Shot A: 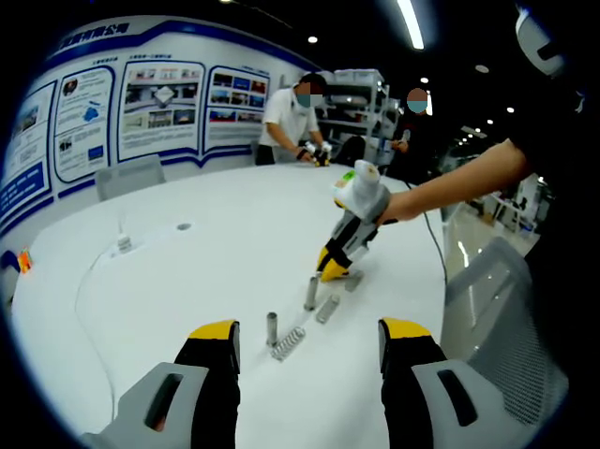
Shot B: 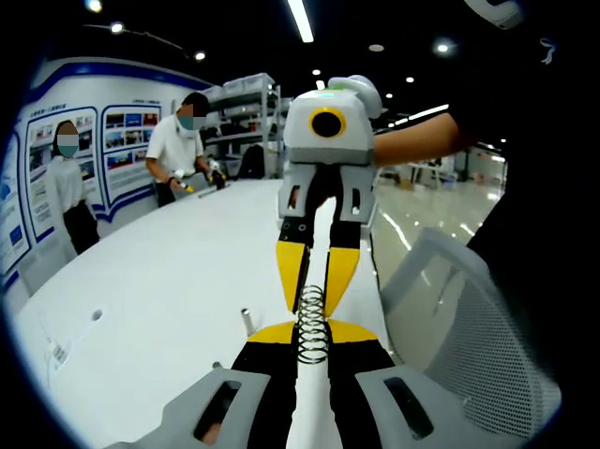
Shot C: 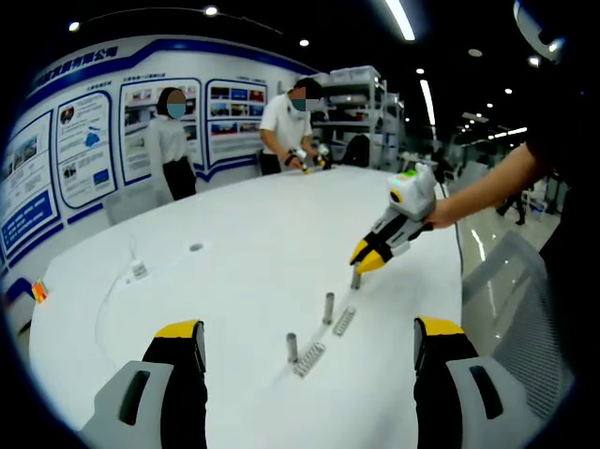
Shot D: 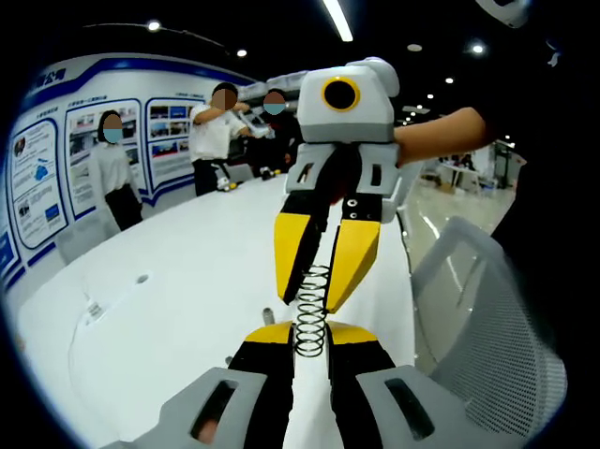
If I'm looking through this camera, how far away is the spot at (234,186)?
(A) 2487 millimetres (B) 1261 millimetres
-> B
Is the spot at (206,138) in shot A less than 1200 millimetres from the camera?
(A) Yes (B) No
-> B
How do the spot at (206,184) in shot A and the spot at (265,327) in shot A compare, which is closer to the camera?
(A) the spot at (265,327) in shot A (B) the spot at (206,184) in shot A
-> A
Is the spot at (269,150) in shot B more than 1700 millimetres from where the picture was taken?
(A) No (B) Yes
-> B
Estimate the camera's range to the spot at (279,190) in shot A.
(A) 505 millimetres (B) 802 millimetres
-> B
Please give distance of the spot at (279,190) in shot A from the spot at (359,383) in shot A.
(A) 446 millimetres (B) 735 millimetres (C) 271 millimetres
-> B
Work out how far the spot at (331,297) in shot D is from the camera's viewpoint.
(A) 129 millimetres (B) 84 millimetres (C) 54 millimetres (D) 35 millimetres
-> B
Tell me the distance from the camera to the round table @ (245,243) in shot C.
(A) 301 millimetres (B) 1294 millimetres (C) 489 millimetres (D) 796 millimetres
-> C
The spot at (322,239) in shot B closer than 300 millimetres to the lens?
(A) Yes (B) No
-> B
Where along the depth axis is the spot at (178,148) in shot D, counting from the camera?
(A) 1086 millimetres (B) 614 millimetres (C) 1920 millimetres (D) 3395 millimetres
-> C
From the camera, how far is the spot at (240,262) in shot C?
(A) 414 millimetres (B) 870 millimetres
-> A
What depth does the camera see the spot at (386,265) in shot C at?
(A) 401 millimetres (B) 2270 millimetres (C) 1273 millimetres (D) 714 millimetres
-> A
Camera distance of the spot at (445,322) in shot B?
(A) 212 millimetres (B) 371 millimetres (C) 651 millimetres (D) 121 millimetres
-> A
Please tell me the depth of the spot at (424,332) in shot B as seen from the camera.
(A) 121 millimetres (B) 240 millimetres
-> B
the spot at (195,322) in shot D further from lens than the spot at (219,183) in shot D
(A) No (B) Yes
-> A
